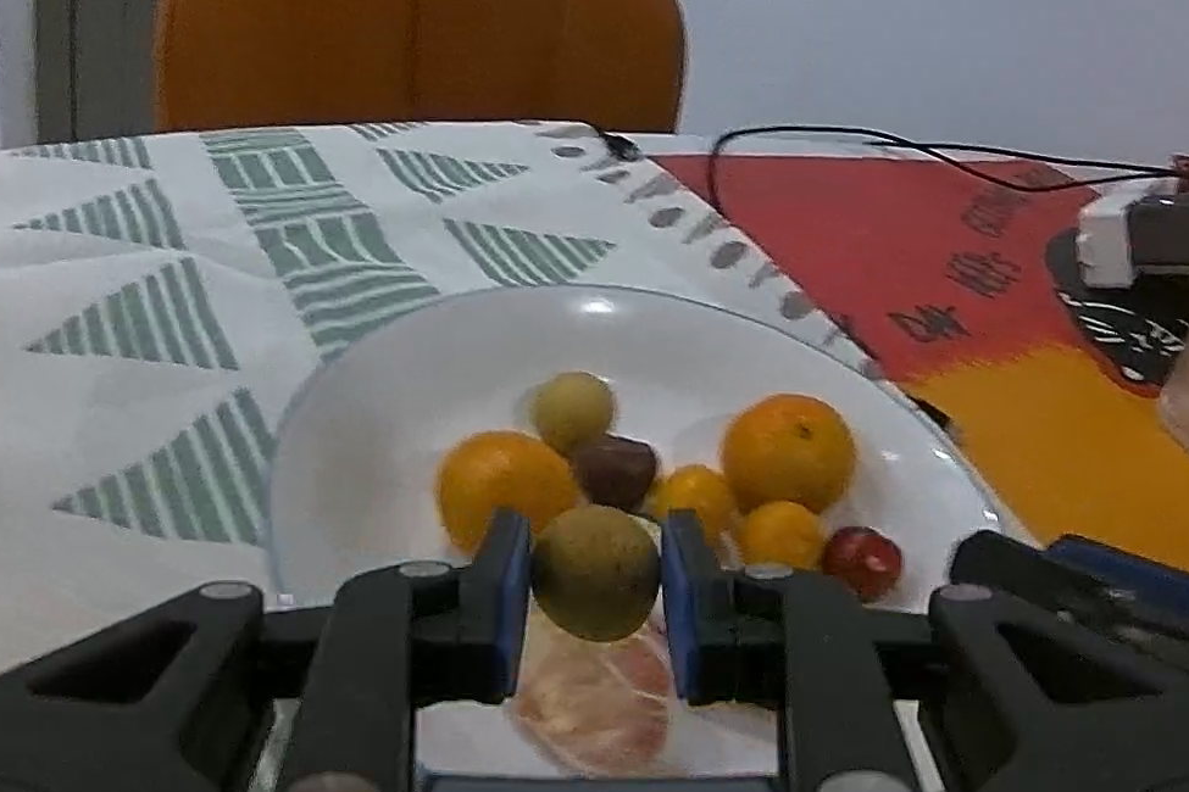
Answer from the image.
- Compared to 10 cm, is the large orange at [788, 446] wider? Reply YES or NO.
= NO
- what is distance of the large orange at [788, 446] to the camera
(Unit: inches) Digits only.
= 10.4
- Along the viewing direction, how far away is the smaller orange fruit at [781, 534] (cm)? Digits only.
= 25.0
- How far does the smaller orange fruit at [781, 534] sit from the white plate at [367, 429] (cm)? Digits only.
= 12.1
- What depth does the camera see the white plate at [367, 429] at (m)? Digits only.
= 0.249
